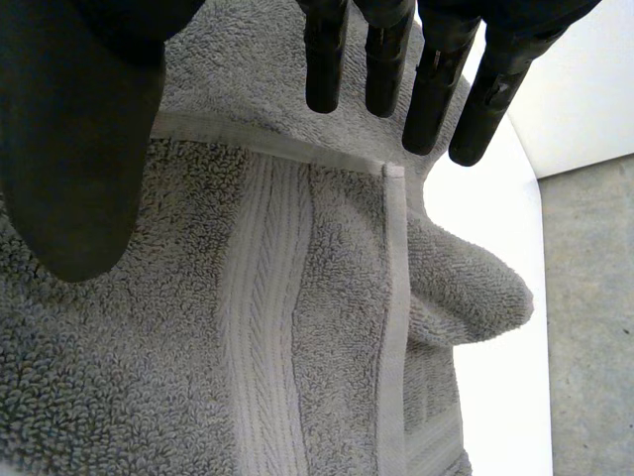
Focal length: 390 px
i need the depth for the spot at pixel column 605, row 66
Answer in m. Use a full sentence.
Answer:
Relative to the camera, the spot at pixel column 605, row 66 sits at a depth of 0.607 metres.
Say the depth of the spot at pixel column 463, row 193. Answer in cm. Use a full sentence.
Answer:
The camera sees the spot at pixel column 463, row 193 at a depth of 46.9 centimetres.
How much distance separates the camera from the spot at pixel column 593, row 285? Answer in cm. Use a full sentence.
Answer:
From where the picture was taken, the spot at pixel column 593, row 285 is about 61.3 centimetres away.
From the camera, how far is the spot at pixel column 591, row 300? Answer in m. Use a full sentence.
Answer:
From the lens, the spot at pixel column 591, row 300 is about 0.601 metres away.
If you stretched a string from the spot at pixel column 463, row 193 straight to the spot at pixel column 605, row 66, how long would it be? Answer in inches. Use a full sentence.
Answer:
The distance from the spot at pixel column 463, row 193 to the spot at pixel column 605, row 66 is 14.9 inches.
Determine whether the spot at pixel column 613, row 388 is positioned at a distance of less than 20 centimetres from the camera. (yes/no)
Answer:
No
